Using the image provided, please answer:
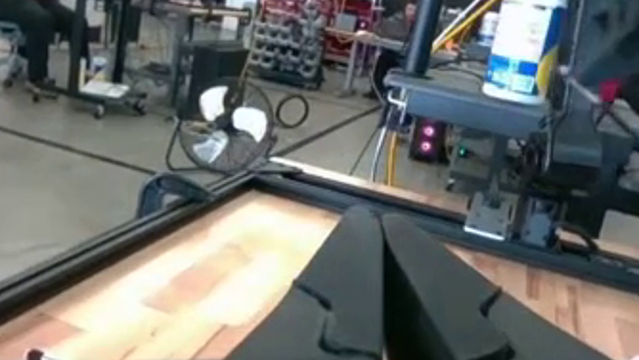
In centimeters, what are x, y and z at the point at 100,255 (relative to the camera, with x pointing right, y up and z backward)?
(-15.6, -5.3, -44.9)

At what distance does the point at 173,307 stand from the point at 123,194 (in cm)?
210.3

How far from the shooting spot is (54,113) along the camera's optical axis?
10.099ft

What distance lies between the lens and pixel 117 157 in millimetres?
2707

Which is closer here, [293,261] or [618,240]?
[293,261]

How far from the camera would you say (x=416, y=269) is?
0.083 m

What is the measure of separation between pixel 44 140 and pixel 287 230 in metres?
2.535

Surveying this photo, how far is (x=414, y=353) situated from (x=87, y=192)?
245.4 cm

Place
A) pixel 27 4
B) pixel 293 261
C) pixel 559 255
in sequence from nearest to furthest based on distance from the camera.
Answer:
pixel 293 261 < pixel 559 255 < pixel 27 4

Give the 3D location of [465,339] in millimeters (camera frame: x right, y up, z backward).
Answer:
(15, -16, -65)

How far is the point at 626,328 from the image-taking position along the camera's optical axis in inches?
18.98

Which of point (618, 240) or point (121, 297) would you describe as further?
point (618, 240)

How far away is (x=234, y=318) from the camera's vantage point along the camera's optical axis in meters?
0.415

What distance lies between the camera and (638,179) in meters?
0.745

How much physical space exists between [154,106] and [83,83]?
466mm

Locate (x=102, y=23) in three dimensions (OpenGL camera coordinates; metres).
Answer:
(-1.331, 0.958, -3.743)

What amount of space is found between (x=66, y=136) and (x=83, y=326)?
265.5 centimetres

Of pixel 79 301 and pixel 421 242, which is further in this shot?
pixel 79 301

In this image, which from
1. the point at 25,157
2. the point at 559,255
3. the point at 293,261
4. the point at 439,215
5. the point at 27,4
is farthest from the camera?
the point at 27,4

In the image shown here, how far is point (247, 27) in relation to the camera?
155.27 inches

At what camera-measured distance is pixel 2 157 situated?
253.5cm

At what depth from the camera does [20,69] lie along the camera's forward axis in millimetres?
3625

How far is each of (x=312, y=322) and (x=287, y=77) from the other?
4001 millimetres
